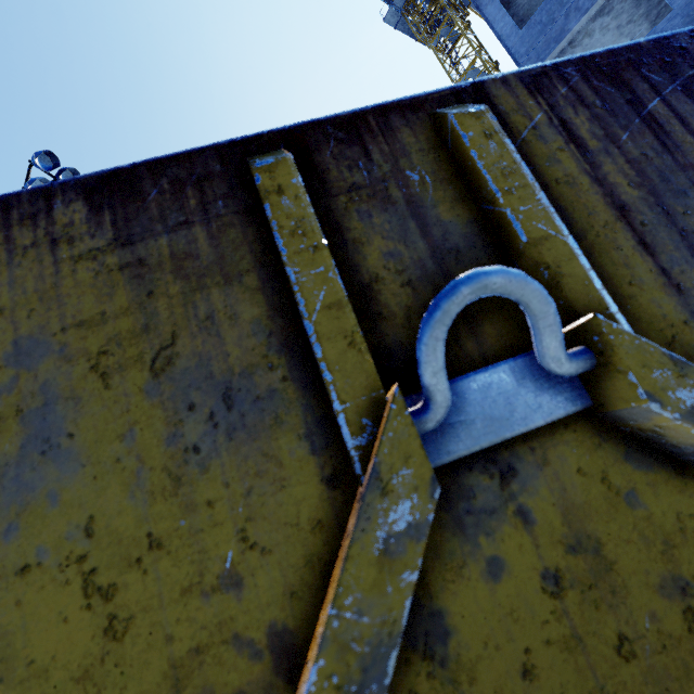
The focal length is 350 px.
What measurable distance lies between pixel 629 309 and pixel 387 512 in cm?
47

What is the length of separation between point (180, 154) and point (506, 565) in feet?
2.48

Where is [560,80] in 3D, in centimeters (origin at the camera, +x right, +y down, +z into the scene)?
(40, -50, 65)

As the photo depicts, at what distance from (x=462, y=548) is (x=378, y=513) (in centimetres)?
15

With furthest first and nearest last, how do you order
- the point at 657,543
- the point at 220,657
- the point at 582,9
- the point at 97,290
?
the point at 582,9 → the point at 97,290 → the point at 657,543 → the point at 220,657

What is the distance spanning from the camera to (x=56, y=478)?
16.5 inches

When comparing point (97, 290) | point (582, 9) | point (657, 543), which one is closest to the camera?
point (657, 543)

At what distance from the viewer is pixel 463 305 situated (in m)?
0.38

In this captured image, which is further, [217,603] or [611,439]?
[611,439]

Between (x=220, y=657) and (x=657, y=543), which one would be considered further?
(x=657, y=543)

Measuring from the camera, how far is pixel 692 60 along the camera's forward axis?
0.68 metres

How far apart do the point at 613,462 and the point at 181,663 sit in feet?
1.82

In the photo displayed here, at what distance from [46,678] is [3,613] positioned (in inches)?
3.3

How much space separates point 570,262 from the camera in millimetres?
479

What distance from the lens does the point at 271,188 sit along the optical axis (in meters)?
0.50

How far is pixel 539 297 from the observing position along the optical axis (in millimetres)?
397

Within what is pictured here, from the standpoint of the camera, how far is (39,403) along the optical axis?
447mm

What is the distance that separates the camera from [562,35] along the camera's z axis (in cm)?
1228

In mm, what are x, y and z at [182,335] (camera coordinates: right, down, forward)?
(-227, -16, 480)

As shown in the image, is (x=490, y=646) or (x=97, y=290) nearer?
(x=490, y=646)

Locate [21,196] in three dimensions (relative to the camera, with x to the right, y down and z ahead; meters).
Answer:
(-0.51, -0.23, 0.54)

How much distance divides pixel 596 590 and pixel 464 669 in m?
0.18

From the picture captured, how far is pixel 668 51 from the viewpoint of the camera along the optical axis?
0.69m
